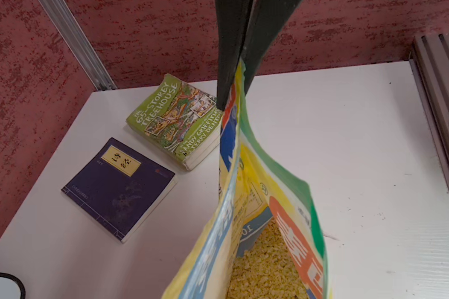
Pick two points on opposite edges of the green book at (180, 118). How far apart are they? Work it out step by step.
True size ~ 13.3 cm
Edge pixels: (159, 148), (202, 91)
Size in pixels = sqrt((202 - 159)**2 + (148 - 91)**2) = 71 px
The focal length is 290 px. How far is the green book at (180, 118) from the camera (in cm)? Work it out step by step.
Distance = focal length * true size / size in pixels = 290 * 13.3 / 71 = 54.3 cm
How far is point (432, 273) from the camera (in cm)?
33.1
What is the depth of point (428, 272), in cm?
33.3
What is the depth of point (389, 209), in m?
0.384
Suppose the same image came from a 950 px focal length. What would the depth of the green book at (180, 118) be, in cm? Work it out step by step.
Distance = focal length * true size / size in pixels = 950 * 13.3 / 71 = 178.0 cm
